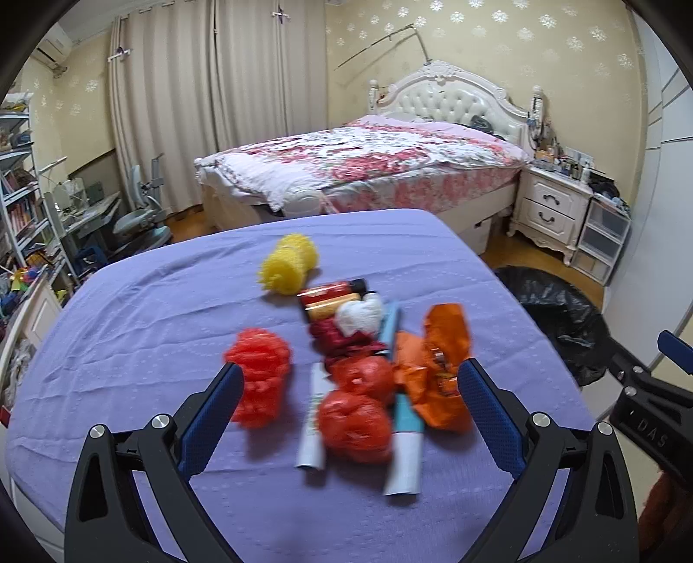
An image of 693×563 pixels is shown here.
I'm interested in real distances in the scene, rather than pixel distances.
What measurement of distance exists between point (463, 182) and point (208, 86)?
101.20 inches

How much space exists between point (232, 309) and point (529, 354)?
307mm

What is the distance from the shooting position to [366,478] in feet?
0.457

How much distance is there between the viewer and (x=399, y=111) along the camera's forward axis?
88.13 inches

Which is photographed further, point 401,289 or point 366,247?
point 366,247

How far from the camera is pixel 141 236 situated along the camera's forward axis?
1.783m

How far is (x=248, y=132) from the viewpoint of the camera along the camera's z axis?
234.3cm

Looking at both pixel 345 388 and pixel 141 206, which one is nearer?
pixel 345 388

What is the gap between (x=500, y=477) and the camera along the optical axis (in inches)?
4.88

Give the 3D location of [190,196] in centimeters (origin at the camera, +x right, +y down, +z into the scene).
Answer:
(-170.1, -100.6, 233.1)

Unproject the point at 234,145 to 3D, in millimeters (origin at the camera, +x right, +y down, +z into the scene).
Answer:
(-1226, -1539, 2322)

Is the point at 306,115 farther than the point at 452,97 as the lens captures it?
Yes

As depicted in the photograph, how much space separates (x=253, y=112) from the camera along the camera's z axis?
7.359 feet

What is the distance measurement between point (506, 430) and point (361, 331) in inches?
5.53

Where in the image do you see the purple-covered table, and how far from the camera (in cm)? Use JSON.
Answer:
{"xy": [129, 312], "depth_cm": 27.4}

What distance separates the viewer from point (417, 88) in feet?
6.424

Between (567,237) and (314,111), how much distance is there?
9.633ft

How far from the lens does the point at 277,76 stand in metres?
2.130
